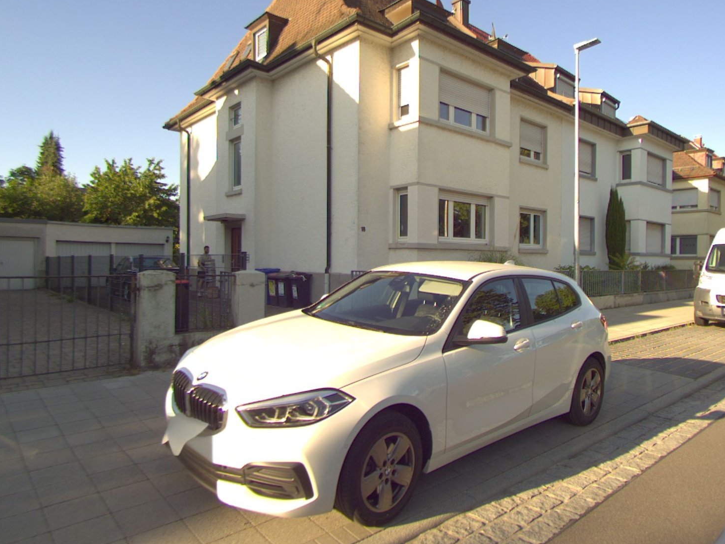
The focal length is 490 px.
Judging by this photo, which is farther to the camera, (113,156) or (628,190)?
(113,156)

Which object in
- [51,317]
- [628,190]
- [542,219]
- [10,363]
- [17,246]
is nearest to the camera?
[10,363]

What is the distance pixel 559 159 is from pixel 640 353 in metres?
12.3

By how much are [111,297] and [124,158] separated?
106 ft

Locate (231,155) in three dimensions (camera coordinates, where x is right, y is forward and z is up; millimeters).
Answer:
(-4384, 16445, 3759)

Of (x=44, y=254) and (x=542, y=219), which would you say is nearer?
(x=542, y=219)

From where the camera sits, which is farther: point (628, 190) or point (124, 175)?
point (124, 175)

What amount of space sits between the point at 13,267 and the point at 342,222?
625 inches

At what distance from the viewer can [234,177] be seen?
648 inches

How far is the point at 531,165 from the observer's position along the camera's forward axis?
17.4 metres

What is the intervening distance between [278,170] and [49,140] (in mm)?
50069

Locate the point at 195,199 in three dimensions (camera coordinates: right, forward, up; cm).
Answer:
(-678, 2000, 283)

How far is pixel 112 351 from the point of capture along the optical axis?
734 centimetres

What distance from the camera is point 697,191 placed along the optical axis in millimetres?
32209

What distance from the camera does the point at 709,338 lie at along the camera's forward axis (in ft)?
32.6

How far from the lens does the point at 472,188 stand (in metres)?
13.6

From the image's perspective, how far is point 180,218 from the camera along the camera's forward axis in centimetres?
2127

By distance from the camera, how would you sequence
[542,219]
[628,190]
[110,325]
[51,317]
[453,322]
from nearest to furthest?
[453,322], [110,325], [51,317], [542,219], [628,190]

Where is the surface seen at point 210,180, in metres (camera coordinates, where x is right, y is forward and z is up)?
(-5.83, 18.89, 3.38)

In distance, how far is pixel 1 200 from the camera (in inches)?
1063

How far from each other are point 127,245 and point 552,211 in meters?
18.9

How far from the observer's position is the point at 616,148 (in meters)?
22.1

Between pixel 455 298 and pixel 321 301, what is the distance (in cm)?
126
